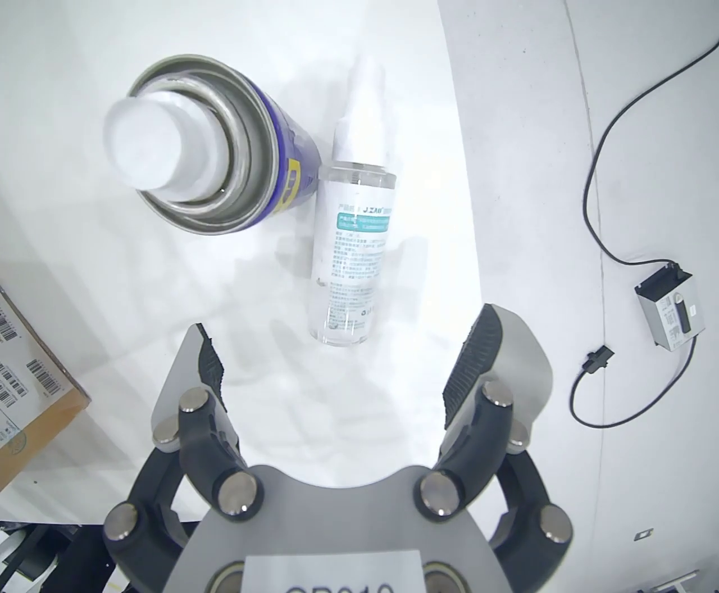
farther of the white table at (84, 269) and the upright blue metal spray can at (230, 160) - the white table
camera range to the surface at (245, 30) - 128 millimetres
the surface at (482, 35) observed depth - 541 millimetres
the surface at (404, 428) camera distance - 231 millimetres
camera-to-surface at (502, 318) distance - 88 millimetres
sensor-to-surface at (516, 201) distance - 670 millimetres
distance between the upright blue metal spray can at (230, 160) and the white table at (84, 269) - 204 millimetres
